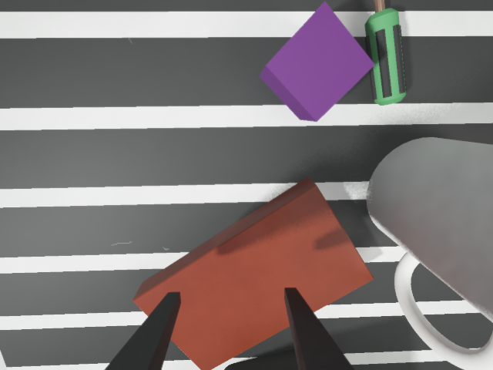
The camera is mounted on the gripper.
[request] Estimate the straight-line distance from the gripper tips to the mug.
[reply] 11.5 centimeters.
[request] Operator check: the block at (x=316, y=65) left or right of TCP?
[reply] Right.
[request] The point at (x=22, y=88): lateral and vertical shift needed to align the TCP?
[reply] Left 13.7 centimeters, up 11.9 centimeters.
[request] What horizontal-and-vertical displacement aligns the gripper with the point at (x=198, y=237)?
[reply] Left 2.9 centimeters, up 1.0 centimeters.
